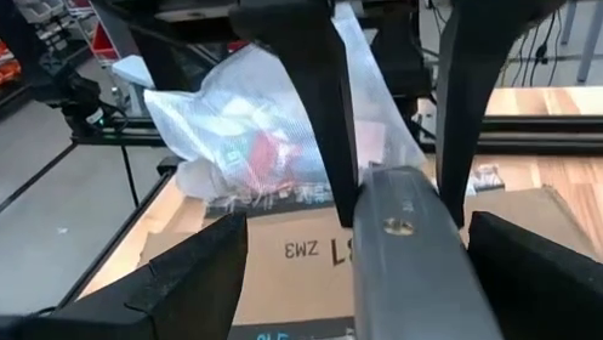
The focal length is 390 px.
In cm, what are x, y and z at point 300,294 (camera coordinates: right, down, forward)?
(0.0, 9.9, 31.7)

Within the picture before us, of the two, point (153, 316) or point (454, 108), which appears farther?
point (454, 108)

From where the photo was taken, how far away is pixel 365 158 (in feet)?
1.744

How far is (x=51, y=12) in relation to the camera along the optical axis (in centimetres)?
334.2

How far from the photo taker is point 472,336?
0.072 m

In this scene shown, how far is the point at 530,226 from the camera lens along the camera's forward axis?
0.307m

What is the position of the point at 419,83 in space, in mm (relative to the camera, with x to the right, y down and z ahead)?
(153, -113, 503)

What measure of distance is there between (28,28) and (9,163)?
2.324 m

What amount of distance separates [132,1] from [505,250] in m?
0.128

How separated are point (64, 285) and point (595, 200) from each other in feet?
5.951

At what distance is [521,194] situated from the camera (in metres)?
0.332

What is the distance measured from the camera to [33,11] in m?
3.254

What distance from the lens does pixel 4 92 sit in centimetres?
317.6

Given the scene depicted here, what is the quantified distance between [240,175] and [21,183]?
233.1 centimetres

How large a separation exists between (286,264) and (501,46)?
0.266 meters

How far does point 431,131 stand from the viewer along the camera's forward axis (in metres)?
0.574

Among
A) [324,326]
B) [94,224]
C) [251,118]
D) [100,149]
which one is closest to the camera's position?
[324,326]

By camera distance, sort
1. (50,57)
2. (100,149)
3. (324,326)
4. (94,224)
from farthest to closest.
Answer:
(100,149) → (94,224) → (50,57) → (324,326)

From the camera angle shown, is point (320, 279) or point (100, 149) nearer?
point (320, 279)

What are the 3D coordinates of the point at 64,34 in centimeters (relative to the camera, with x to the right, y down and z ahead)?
(-204.0, -117.1, 346.3)

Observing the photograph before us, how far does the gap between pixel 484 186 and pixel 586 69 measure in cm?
203.6

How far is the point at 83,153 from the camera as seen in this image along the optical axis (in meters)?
2.440

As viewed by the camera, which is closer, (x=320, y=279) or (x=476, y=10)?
(x=476, y=10)
